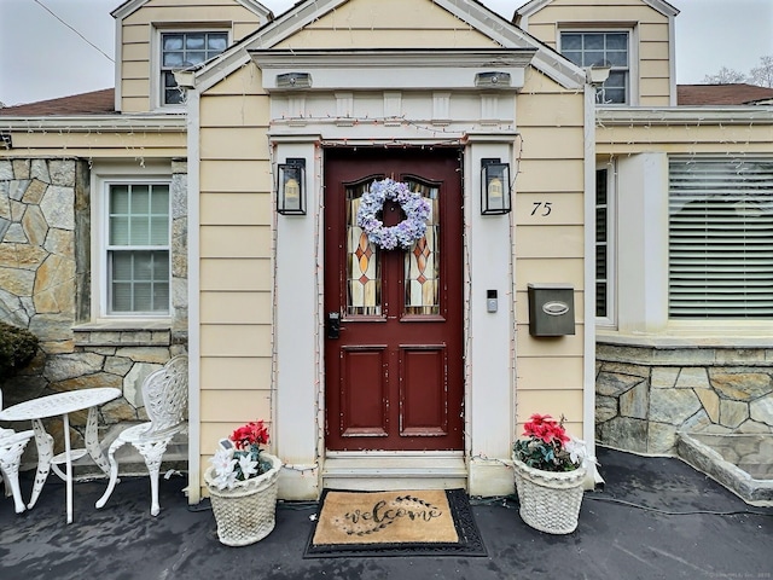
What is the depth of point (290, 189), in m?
2.396
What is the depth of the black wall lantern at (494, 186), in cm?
242.0
